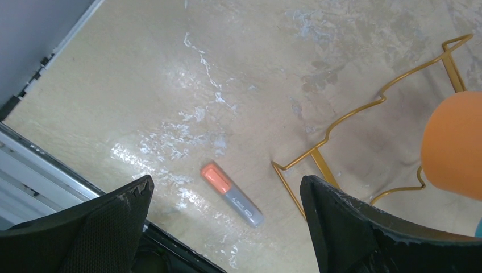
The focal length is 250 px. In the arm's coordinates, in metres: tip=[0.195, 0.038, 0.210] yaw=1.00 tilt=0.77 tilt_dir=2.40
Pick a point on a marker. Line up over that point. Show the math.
Marker: at (213, 173)
Where the gripper would land: (215, 145)
Offset right in the image ≈ -0.005 m
Offset up in the image ≈ -0.037 m
Image right, in the arm's axes = (cos(yaw), sin(yaw)) = (cos(1.00), sin(1.00)) = (0.540, 0.841)
Image up, in the arm's axes = (-sin(yaw), cos(yaw)) = (-0.841, 0.540)
Move = offset right * image right + offset up * image up = -0.005 * (0.540, 0.841) + (-0.037) * (-0.841, 0.540) = (0.028, -0.024) m
New position = tip + move = (0.195, 0.038) + (0.028, -0.024) = (0.223, 0.014) m
Length of the move = sqrt(0.028^2 + (-0.024)^2) = 0.037 m
Lined up before the move (within 0.02 m)? 0.037 >= 0.02, so no
